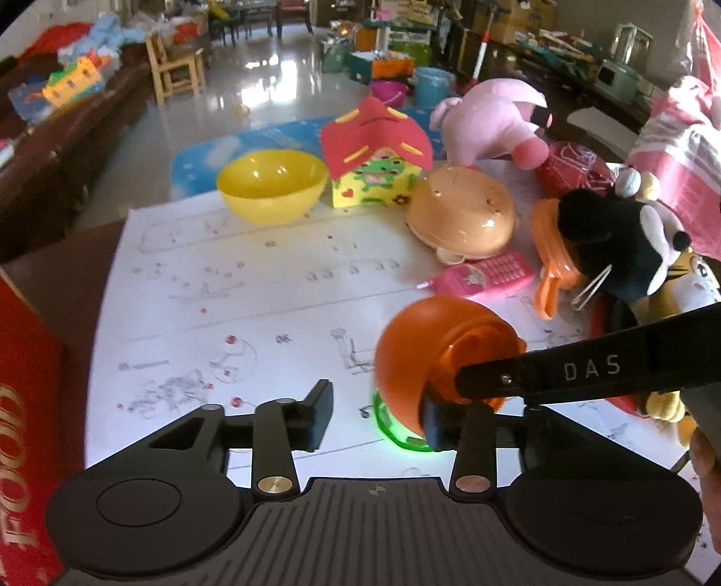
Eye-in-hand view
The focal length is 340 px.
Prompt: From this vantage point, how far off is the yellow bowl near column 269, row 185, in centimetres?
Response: 29.8 centimetres

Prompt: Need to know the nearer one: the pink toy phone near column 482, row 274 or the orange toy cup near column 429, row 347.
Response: the orange toy cup

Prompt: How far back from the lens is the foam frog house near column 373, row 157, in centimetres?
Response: 25.9 centimetres

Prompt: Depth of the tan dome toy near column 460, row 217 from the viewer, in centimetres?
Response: 26.8 centimetres

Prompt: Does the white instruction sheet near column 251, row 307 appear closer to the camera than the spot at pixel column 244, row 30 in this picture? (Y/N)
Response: Y

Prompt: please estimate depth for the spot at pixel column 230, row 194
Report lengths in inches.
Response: 10.5 inches

